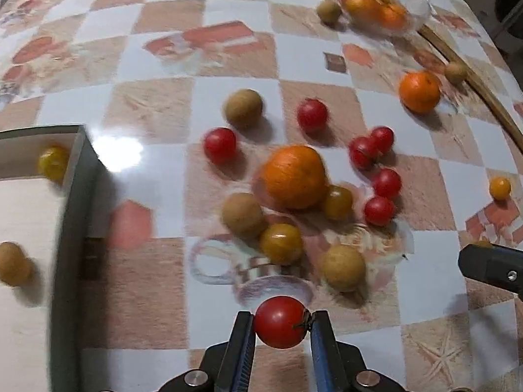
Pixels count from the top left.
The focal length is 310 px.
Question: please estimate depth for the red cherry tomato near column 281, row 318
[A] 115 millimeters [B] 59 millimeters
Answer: A

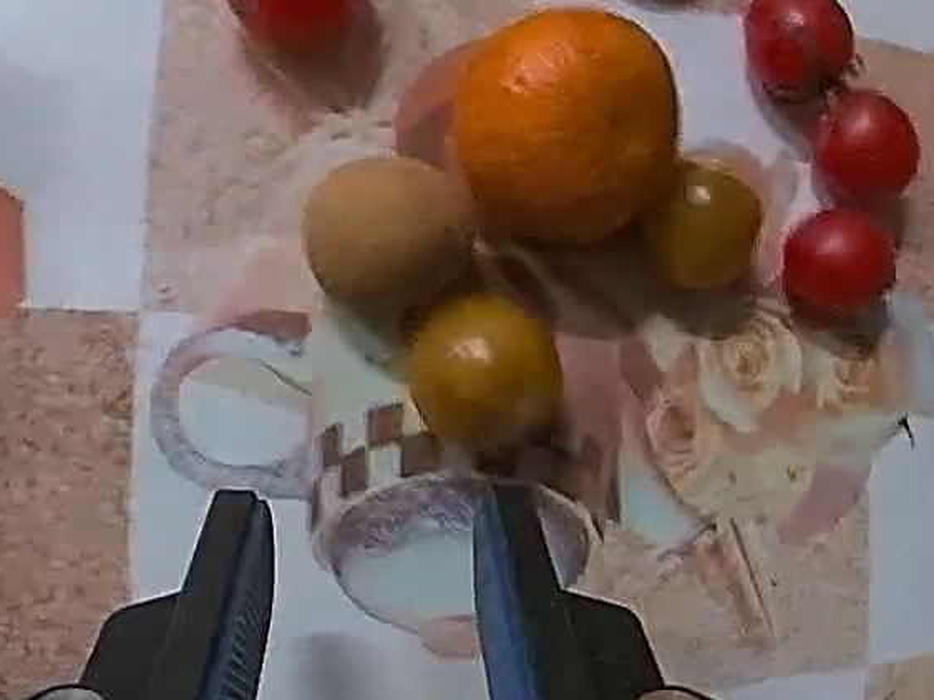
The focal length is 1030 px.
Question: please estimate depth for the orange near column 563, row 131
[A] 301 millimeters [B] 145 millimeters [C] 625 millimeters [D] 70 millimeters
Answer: B

